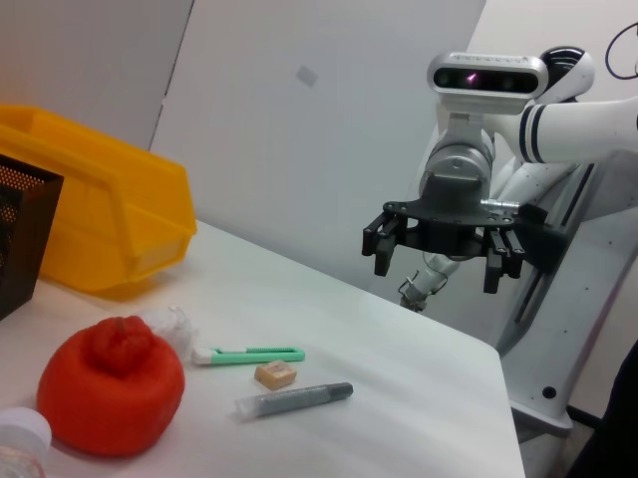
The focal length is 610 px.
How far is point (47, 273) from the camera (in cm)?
55.5
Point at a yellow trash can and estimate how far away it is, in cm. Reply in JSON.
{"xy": [125, 214], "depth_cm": 52.2}
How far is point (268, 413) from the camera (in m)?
0.469
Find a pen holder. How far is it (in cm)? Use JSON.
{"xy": [30, 189], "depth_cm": 42.6}
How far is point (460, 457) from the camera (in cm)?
51.6
